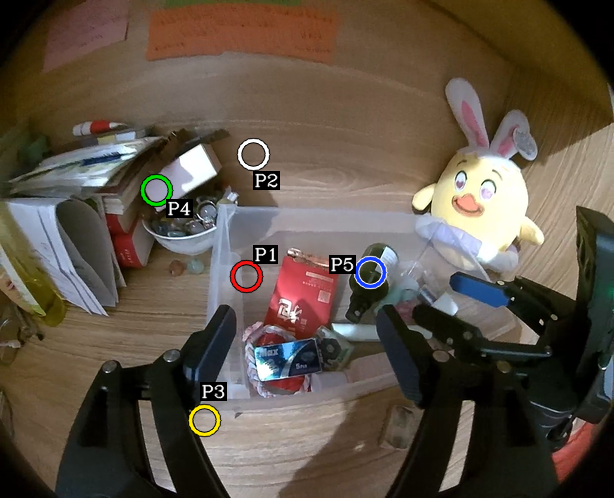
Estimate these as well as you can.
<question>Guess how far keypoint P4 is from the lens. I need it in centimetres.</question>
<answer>18.7 cm</answer>
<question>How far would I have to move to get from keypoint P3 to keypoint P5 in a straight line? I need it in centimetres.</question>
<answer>19.6 cm</answer>
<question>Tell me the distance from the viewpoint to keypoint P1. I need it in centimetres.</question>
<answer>24.2 cm</answer>
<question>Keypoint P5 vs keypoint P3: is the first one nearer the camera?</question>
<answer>No</answer>
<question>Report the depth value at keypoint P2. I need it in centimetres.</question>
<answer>26.8 cm</answer>
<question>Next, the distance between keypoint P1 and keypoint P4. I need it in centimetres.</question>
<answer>12.9 cm</answer>
